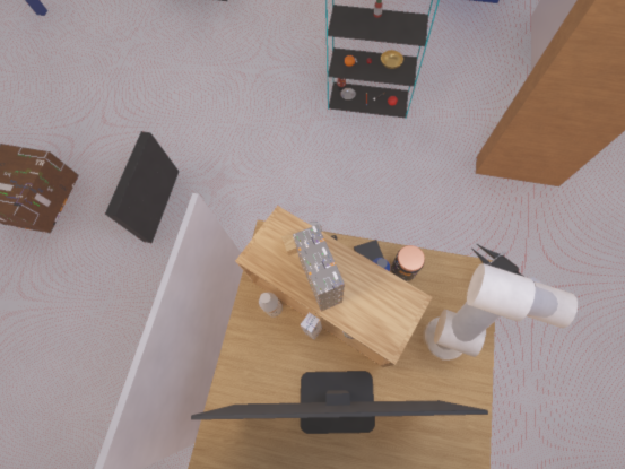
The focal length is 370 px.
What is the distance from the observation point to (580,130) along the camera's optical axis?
6.094 feet

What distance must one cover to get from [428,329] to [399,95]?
6.548ft

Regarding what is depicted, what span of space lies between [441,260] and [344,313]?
474 millimetres

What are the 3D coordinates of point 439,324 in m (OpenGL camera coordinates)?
(0.358, -0.256, -1.040)

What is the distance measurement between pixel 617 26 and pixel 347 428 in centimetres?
171.5

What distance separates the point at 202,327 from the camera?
151.0 centimetres

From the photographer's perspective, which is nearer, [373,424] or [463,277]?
[373,424]

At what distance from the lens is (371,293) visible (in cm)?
97.9

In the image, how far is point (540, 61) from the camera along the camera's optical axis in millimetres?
1665

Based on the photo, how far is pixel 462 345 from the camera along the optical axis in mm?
969

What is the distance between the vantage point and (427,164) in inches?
96.32

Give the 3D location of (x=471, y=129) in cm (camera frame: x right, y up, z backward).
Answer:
(109.6, 72.2, -252.8)

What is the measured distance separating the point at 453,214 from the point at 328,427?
1.639 metres

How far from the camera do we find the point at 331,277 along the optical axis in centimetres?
78.9

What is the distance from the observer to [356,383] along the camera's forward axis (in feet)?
3.673

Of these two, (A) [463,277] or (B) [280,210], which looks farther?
(A) [463,277]

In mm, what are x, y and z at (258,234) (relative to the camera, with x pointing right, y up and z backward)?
(-151, 0, -1057)

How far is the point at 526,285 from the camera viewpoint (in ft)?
2.525

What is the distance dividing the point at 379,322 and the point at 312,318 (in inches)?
7.15

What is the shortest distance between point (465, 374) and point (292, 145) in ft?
6.123
